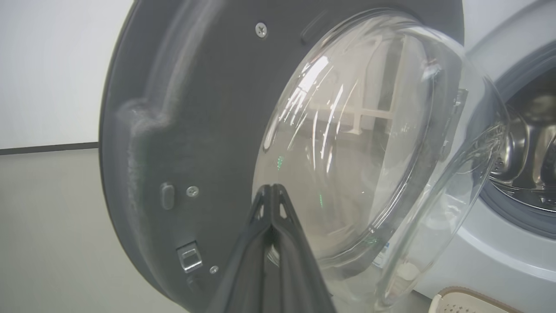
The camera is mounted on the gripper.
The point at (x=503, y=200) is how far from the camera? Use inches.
About 14.9 in.
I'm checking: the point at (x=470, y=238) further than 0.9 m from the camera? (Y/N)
N.
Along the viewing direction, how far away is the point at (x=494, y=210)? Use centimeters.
About 39.2 cm.
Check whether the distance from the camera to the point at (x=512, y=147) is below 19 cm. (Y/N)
N.
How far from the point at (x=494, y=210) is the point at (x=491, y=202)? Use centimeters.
About 1.7 cm.
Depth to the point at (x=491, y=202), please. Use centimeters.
About 39.3 cm.
